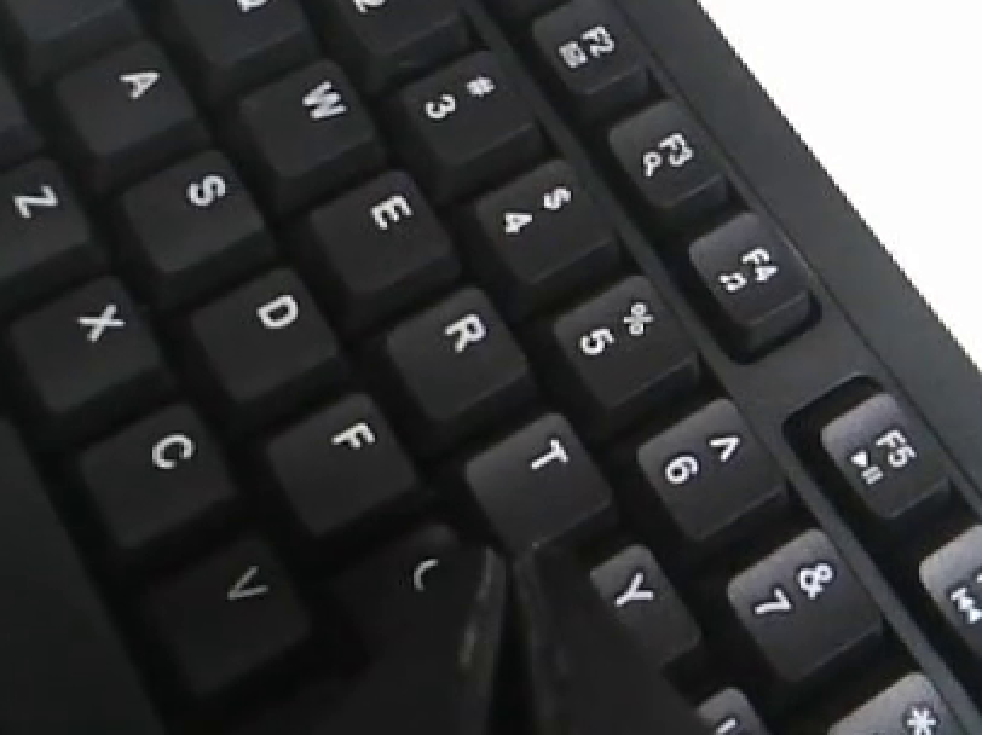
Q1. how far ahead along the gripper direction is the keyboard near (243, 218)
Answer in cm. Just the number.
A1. 4.7

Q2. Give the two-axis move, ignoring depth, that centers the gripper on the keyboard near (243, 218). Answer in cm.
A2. left by 3.2, then up by 3.8

